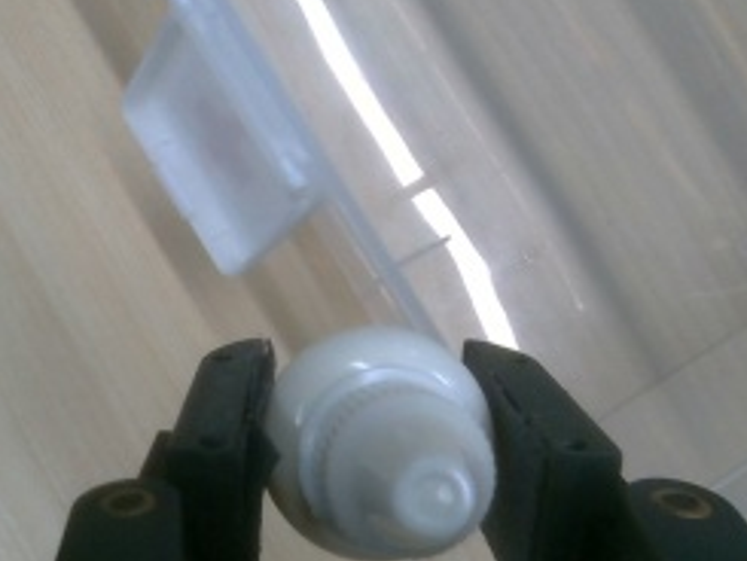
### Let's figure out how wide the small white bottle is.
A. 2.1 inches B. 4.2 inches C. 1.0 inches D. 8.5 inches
C

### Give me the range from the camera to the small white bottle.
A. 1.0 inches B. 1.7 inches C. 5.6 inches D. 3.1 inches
D

